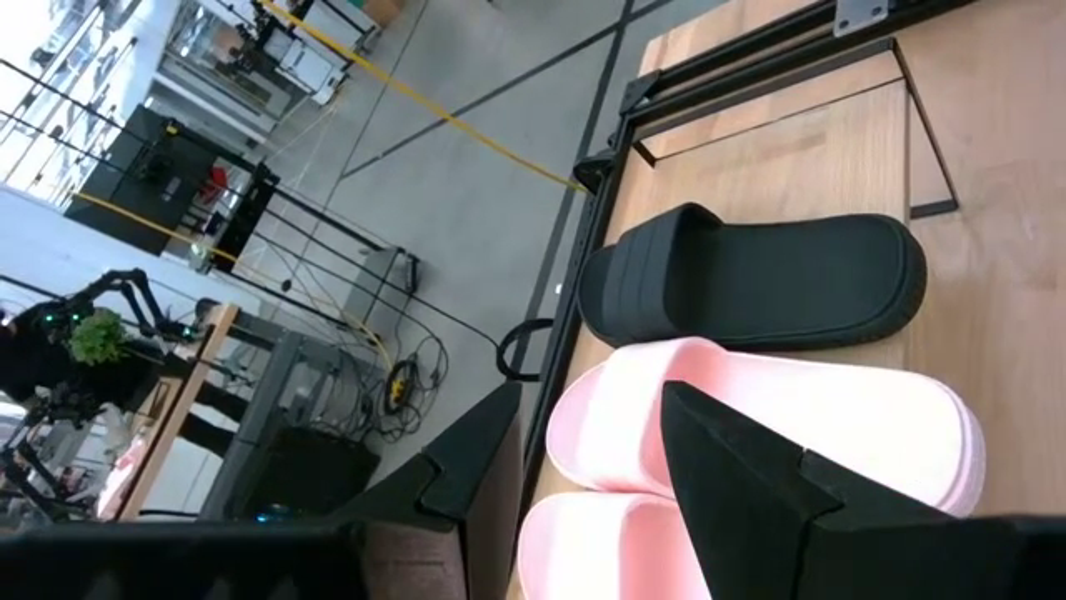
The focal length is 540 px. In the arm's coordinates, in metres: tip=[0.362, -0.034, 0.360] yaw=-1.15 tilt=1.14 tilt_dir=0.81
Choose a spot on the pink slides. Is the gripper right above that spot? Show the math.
Pink slides: at (783, 409)
Going straight down, the gripper lands: below the image
Gap right in the image ≈ -0.010 m
Gap up in the image ≈ 0.077 m
Image right, in the arm's axes = (cos(yaw), sin(yaw)) = (cos(-1.15), sin(-1.15)) = (0.408, -0.913)
Image up, in the arm's axes = (-sin(yaw), cos(yaw)) = (0.913, 0.408)
Move = gap right × image right + gap up × image up = -0.010 × (0.408, -0.913) + 0.077 × (0.913, 0.408) = (0.066, 0.041) m
Target = tip + move = (0.362, -0.034) + (0.066, 0.041) = (0.428, 0.007) m
Distance to move = √(0.066² + 0.041²) = 0.078 m
Lined up (within 0.02 m)? 0.078 ≥ 0.02, so no
